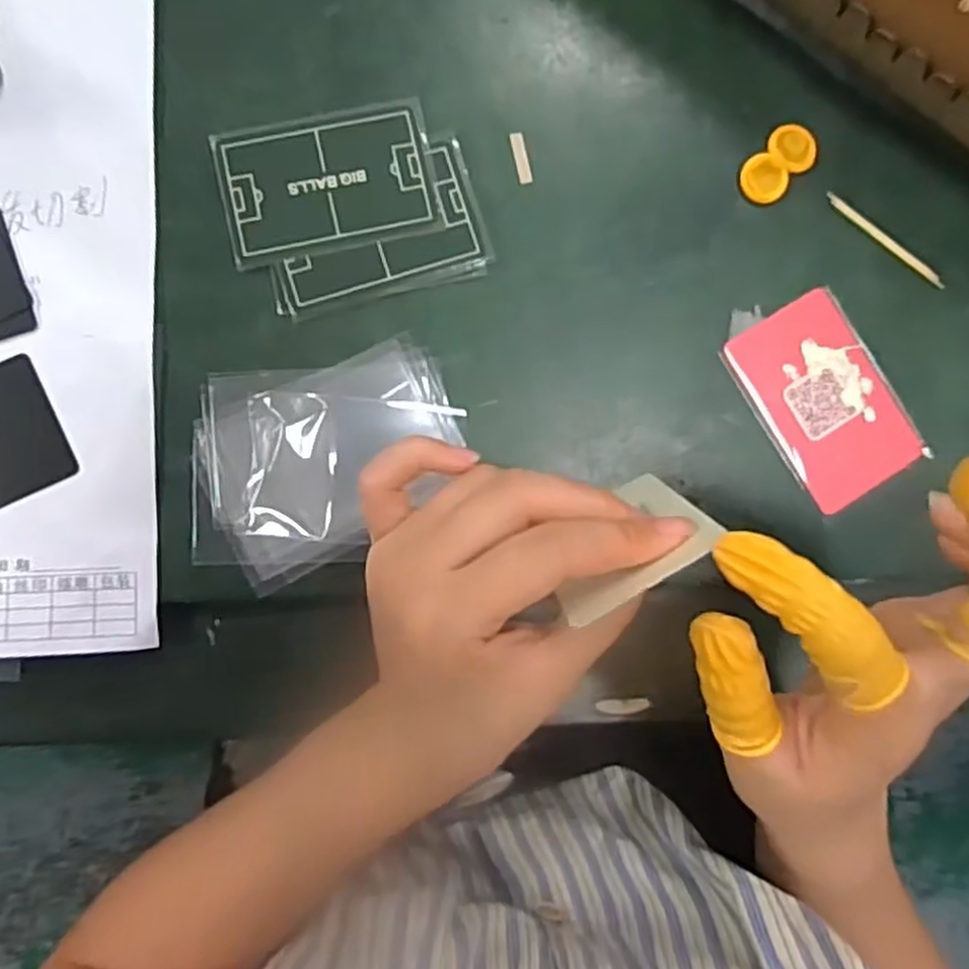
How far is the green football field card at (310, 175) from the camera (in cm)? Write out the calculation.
Endpoints: (222, 204), (426, 161)
True span ≈ 8.7 cm
Span in pixels = √((426 − 222)² + (204 − 161)²) = 208 px
Focal length ≈ 770 px
Distance from the camera = focal length × true span / span in pixels = 770 × 8.7 / 208 = 32.2 cm
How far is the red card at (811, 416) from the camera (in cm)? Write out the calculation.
Endpoints: (749, 318), (861, 499)
True span ≈ 9.3 cm
Span in pixels = √((861 − 749)² + (499 − 318)²) = 213 px
Distance from the camera = focal length × true span / span in pixels = 770 × 9.3 / 213 = 33.6 cm
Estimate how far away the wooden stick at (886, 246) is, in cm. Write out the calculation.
Endpoints: (826, 196), (944, 287)
True span ≈ 6.6 cm
Span in pixels = √((944 − 826)² + (287 − 196)²) = 149 px
Distance from the camera = focal length × true span / span in pixels = 770 × 6.6 / 149 = 34.1 cm
